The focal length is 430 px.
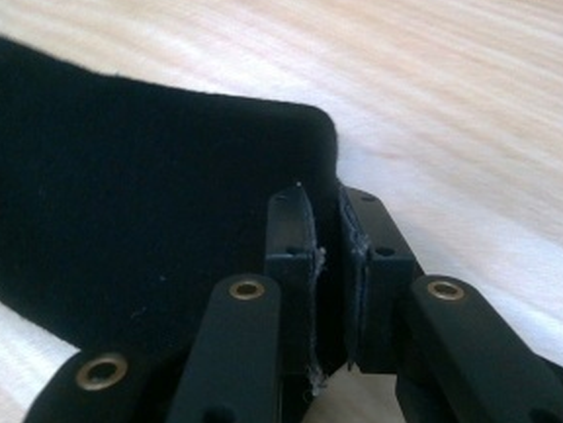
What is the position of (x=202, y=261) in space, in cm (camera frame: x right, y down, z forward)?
(-1.9, 1.2, 10.2)

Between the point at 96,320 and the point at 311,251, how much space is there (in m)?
0.06

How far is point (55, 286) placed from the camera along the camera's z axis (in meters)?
0.10

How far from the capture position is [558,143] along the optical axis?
0.13 metres

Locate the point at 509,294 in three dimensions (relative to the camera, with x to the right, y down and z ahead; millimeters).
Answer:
(60, 22, 112)

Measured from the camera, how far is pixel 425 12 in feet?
0.49

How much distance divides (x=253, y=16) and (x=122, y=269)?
10.7 cm

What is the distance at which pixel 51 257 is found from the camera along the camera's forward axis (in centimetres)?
10.9

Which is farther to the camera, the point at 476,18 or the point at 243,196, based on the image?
the point at 476,18

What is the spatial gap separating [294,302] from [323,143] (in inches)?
2.00

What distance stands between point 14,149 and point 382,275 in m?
0.12

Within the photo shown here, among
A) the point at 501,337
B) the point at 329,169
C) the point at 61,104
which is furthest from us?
the point at 61,104

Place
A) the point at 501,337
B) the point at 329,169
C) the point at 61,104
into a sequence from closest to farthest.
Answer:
the point at 501,337 < the point at 329,169 < the point at 61,104

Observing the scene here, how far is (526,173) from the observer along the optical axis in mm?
124

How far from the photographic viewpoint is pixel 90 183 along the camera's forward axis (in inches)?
4.77

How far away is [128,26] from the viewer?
0.538ft

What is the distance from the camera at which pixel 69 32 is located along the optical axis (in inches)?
6.54

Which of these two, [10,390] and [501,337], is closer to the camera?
[501,337]

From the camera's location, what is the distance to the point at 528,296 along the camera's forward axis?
112 millimetres

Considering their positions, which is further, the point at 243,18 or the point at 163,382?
the point at 243,18

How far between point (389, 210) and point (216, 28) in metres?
0.10

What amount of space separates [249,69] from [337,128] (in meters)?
0.04

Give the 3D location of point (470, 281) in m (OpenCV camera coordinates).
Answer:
(0.051, 0.019, 0.115)
